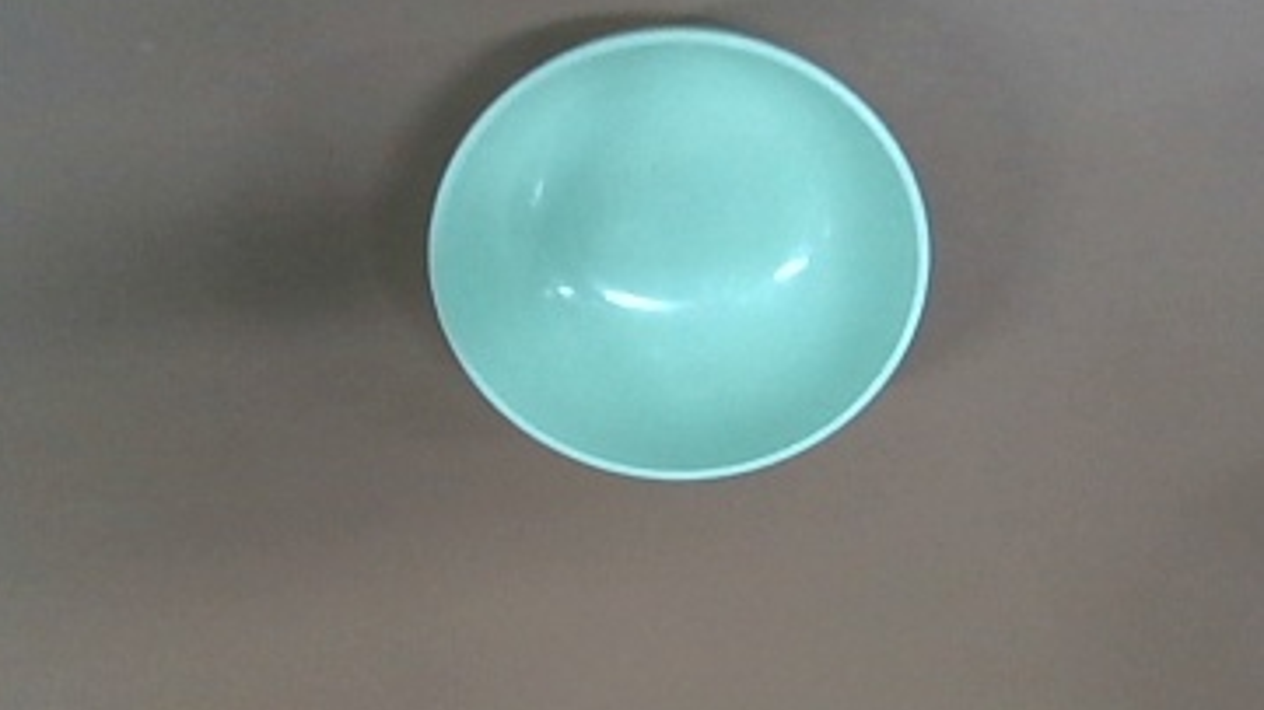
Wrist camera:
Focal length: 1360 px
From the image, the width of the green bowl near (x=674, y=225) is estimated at 14.0cm.
